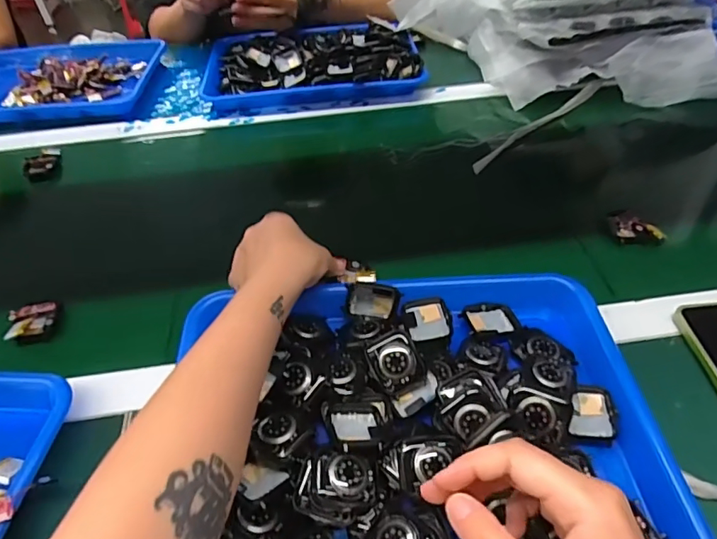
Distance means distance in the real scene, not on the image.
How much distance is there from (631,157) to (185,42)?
3.414 ft

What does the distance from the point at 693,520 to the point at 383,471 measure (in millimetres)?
181

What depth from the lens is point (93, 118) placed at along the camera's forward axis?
2.378 ft

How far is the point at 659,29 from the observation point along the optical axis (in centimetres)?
69.7

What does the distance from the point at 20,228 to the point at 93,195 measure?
205 millimetres

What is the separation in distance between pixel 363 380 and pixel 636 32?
2.097 ft

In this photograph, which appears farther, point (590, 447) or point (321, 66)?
point (321, 66)

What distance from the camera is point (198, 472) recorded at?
9.04 inches

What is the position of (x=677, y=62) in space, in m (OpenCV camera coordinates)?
(0.427, -0.276, 0.682)

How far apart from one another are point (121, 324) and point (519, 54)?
1.315 m

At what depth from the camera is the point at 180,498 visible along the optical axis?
0.218 metres

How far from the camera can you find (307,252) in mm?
381

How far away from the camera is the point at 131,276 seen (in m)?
1.508

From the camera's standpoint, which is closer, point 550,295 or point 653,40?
point 550,295

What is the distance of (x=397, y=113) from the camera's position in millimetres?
844

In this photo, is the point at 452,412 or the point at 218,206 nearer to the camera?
the point at 452,412

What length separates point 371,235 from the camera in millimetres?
1152

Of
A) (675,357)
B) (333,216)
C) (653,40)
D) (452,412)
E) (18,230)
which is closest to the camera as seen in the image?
(452,412)

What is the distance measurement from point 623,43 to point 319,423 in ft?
2.178

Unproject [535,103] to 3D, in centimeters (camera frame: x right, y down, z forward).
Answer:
(24.0, -22.5, 69.2)

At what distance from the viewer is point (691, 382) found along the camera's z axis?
39.8 centimetres

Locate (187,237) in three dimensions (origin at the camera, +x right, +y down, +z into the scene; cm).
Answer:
(-51.2, -9.6, 152.6)

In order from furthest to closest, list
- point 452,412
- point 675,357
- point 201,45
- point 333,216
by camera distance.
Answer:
point 333,216 > point 201,45 > point 675,357 > point 452,412
